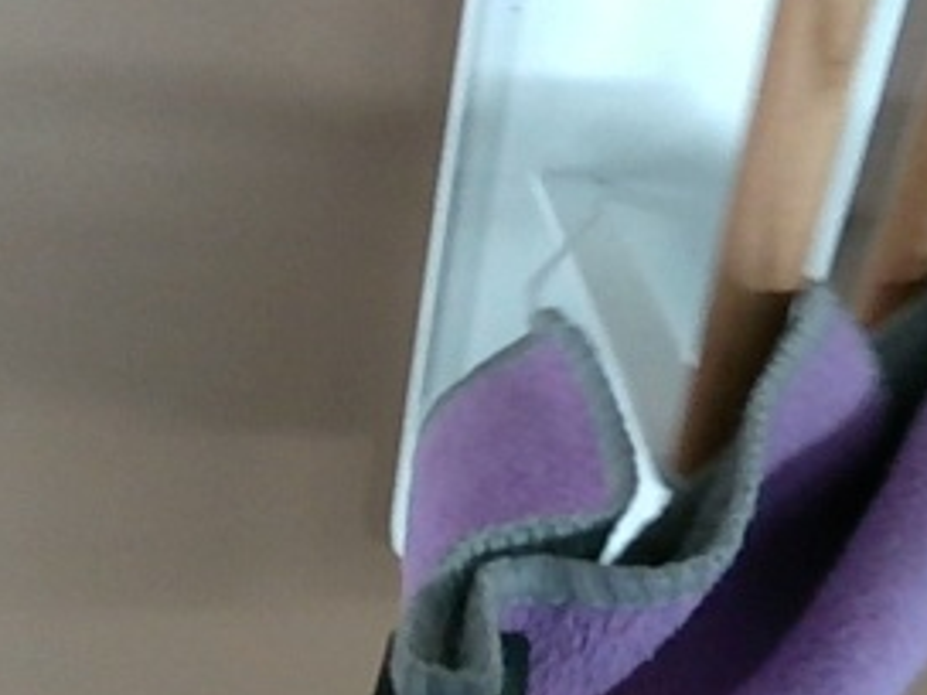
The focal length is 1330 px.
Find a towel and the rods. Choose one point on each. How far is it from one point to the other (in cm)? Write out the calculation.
Towel: pixel (867, 516), depth ≈ 21.1 cm
Rods: pixel (823, 107), depth ≈ 19.8 cm
Difference in the image plane ≈ 6.5 cm
Depth difference = 21.1 - 19.8 = 1.3 cm
Straight-line distance = √(difference in the image plane² + depth difference²) = √(6.5² + 1.3²) = 6.6 cm
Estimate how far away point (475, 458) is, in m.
0.19
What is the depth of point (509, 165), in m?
0.33
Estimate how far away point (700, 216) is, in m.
0.35
